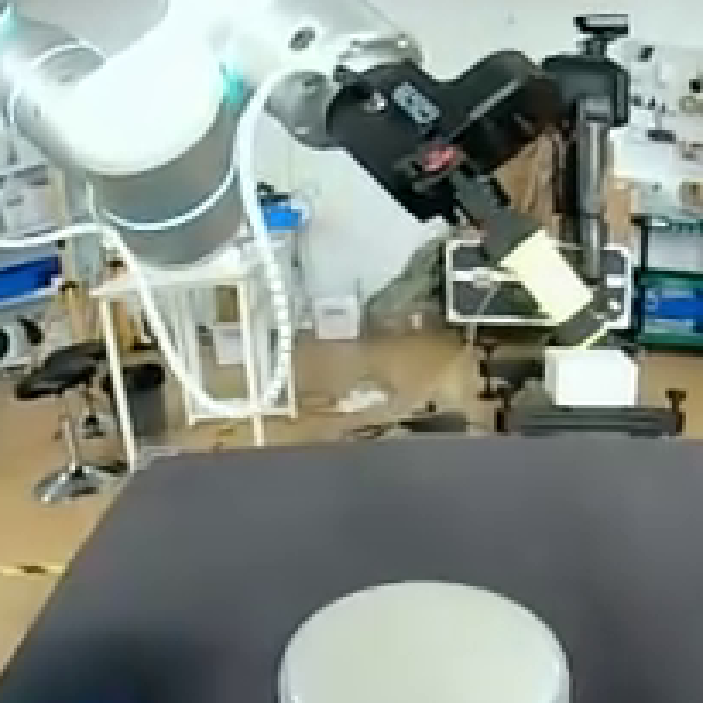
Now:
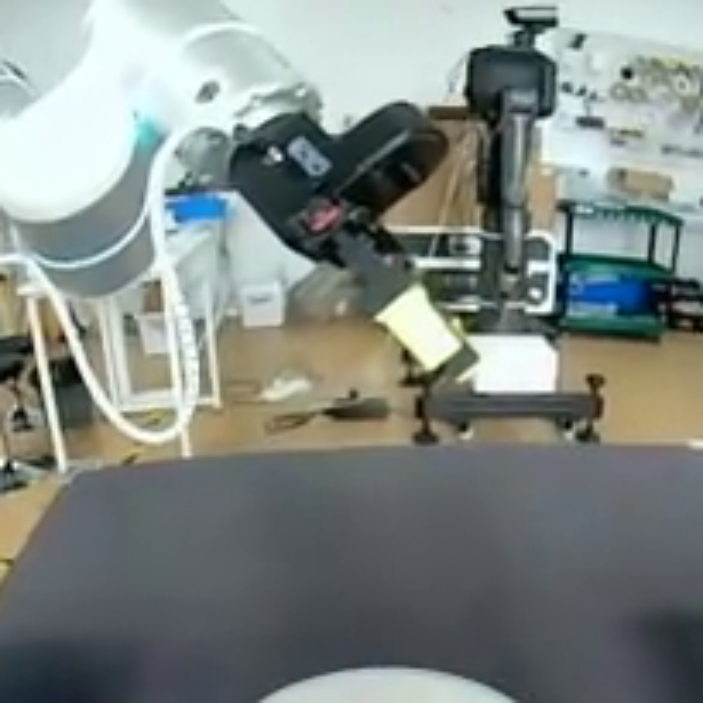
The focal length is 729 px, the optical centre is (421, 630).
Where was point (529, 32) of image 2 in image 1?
[600, 40]
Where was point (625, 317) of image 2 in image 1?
[702, 333]
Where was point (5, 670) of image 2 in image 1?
[65, 658]
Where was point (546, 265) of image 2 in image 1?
[623, 280]
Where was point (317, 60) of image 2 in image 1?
hidden
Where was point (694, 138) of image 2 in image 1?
out of view
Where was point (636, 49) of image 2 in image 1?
out of view
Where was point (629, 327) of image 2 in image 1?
out of view
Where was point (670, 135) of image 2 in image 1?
out of view
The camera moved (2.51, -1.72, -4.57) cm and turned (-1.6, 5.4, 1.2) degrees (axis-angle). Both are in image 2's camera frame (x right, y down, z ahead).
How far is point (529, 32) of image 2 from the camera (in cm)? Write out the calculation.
In image 1: (600, 40)
Lens distortion: too large to triangulate
Depth ≈ 181.5 cm
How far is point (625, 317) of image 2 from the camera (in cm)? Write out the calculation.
In image 1: (702, 333)
Lens distortion: too large to triangulate
Depth ≈ 371.4 cm
